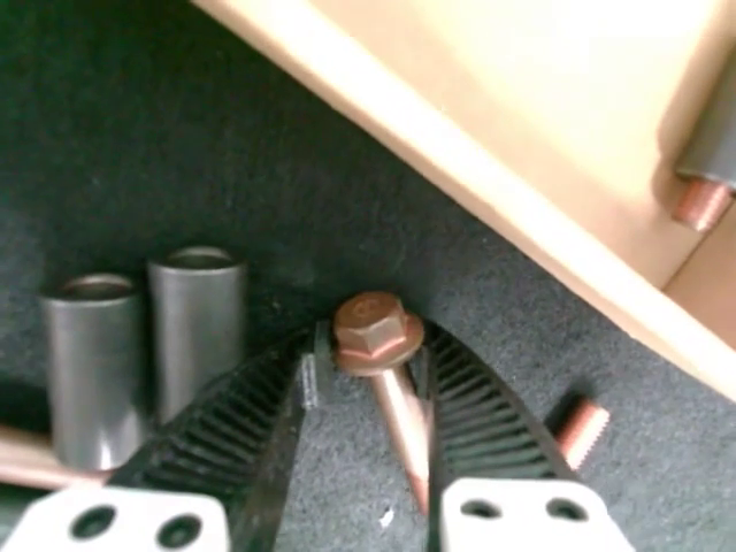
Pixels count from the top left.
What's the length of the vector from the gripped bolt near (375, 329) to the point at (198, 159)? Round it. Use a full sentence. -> The Euclidean distance from the gripped bolt near (375, 329) to the point at (198, 159) measures 5 cm.
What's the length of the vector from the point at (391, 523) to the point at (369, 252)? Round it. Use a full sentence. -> The Euclidean distance from the point at (391, 523) to the point at (369, 252) measures 8 cm.
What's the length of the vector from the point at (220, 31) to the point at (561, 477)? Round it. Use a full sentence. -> The Euclidean distance from the point at (220, 31) to the point at (561, 477) measures 9 cm.
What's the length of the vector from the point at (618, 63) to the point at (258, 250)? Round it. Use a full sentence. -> The Euclidean distance from the point at (618, 63) to the point at (258, 250) measures 9 cm.
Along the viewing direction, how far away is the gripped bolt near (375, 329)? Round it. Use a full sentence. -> Relative to the camera, the gripped bolt near (375, 329) sits at a depth of 10 cm.
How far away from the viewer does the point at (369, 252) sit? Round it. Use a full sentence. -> From where the picture was taken, the point at (369, 252) is about 11 cm away.
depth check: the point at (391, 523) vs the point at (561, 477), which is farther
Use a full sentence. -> Of the point at (391, 523) and the point at (561, 477), the camera is farther from the point at (391, 523).
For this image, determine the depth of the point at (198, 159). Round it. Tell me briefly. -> The depth of the point at (198, 159) is 10 cm.
